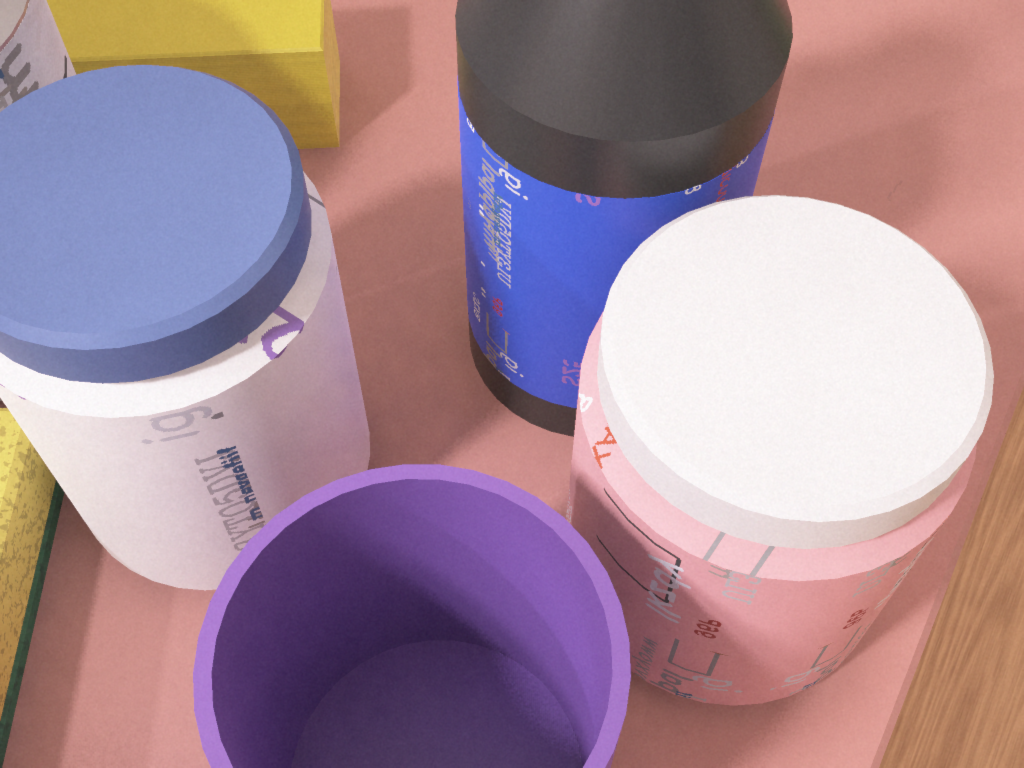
Depth estimate for the surface at <896, 239>, please. Answer in inches. Answer: 9.1 inches
Now find how far the surface at <522, 366> is from the surface at <896, 239>. Answer in inches. Answer: 4.1 inches
i need the depth for the surface at <594, 711>
Answer in inches. Answer: 9.4 inches
Does the jar at <172, 314> sit beyond the 5.5 inches mark from the camera? Yes or no? Answer: Yes
Depth ordering question: the surface at <522, 366> in front of the surface at <312, 434> relative to the camera? Yes or no? Answer: No
Identify the one closer to the camera: the surface at <83, 6> or the surface at <303, 387>. Answer: The surface at <303, 387>
I want to know how far the surface at <546, 389> is from the camera. Answer in inches. Answer: 12.1 inches
